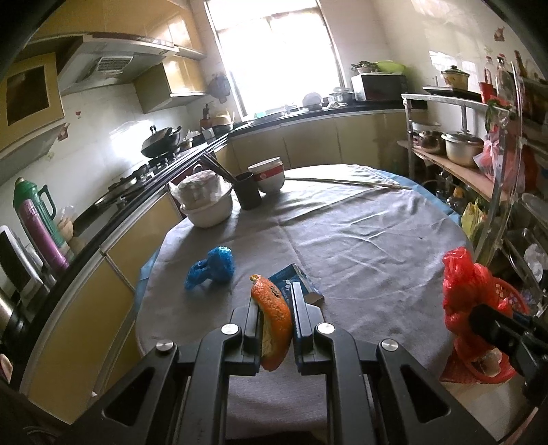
How much distance separates the camera from pixel column 222, row 104? Roughly is fine. Answer: 6 ft
In this picture, how far from the camera is pixel column 374, row 115? Roughly is fine. Answer: 4 ft
Pixel column 358, row 238 vs pixel column 171, row 253: is the first one nearer the camera? Answer: Yes
how far away is pixel column 402, row 116 from the camera in this shot
Roughly is fine. Answer: 4 ft
How far does the camera sit from pixel column 171, row 142? Roughly is fine. Answer: 4 ft
does the camera sit more than 2 ft from pixel column 288, row 137 Answer: Yes
